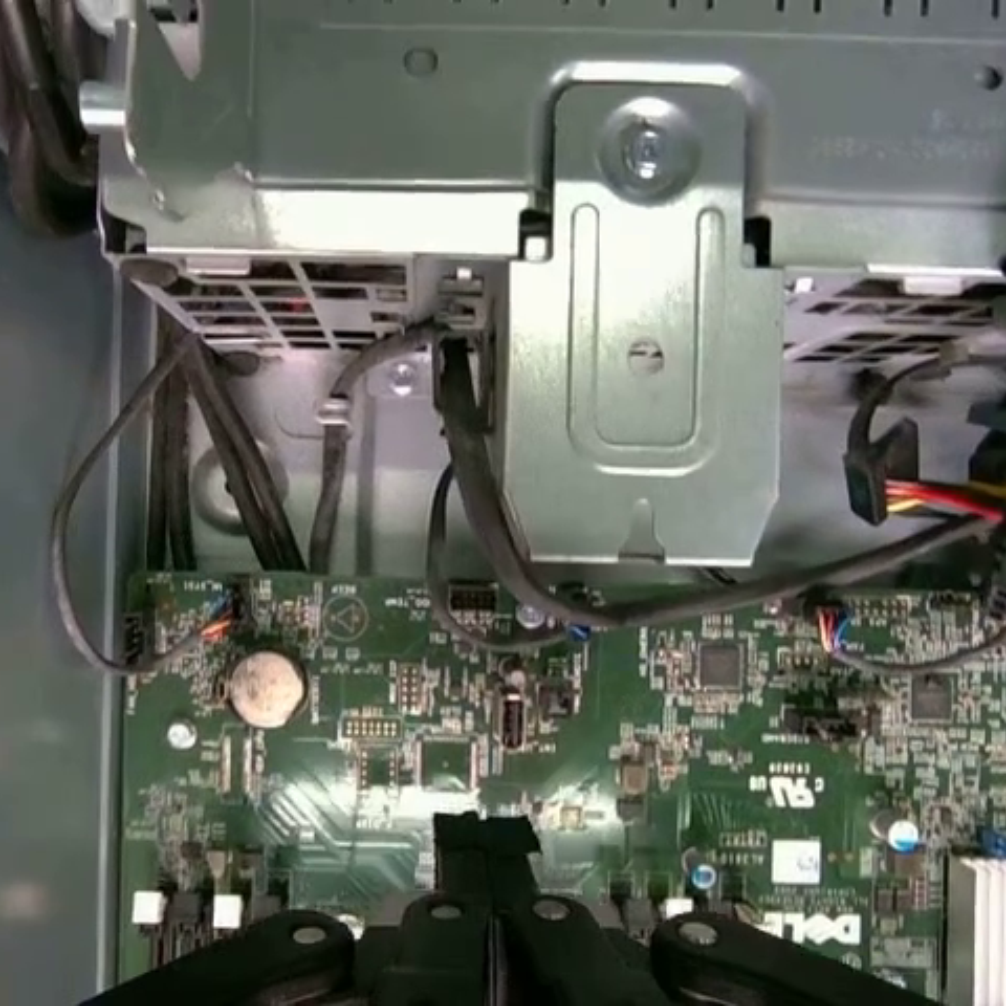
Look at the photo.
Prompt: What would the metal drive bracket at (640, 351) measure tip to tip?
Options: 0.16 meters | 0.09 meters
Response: 0.09 meters

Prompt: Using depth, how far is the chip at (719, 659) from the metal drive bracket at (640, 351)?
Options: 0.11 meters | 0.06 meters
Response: 0.11 meters

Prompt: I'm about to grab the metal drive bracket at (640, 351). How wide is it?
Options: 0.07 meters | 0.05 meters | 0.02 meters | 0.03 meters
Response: 0.05 meters

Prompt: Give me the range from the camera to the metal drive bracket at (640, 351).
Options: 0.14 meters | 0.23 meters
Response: 0.14 meters

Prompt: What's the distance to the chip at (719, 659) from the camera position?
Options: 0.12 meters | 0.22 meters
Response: 0.22 meters

